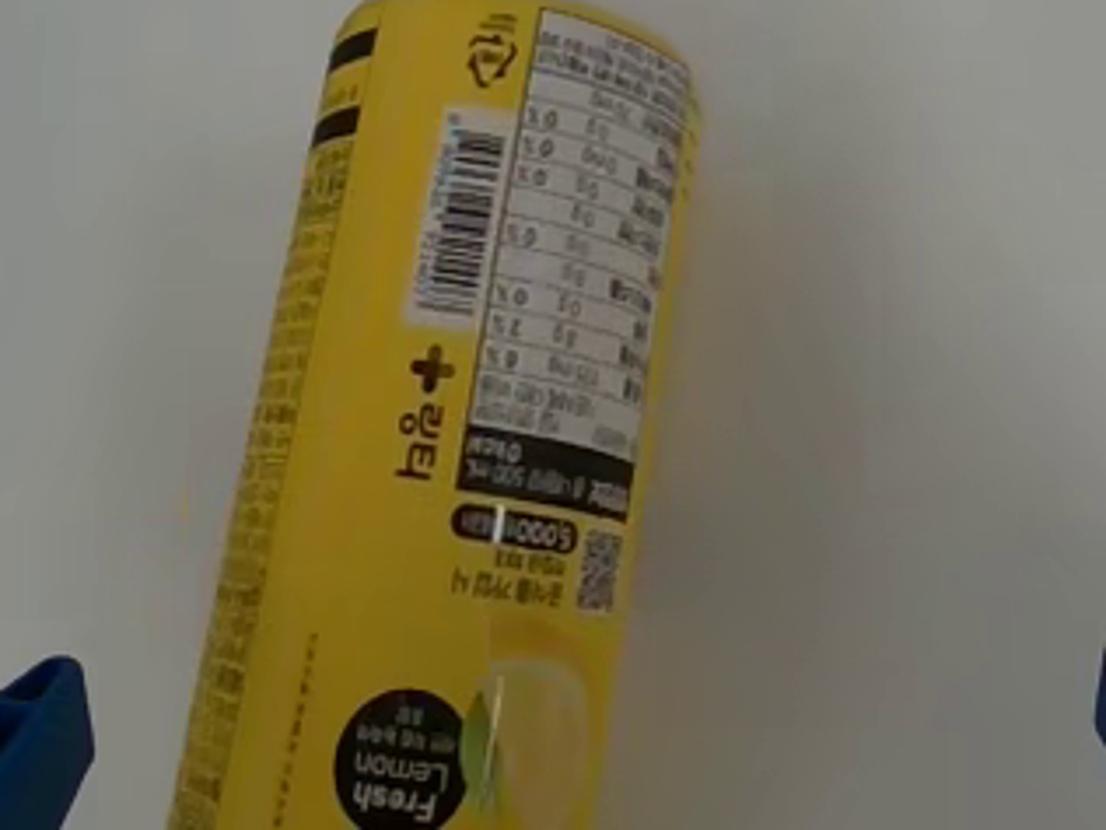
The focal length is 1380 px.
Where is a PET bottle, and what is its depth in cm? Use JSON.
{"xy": [425, 565], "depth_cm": 19.0}
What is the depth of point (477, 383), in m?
0.20
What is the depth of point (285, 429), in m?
0.20
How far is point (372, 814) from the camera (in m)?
0.18
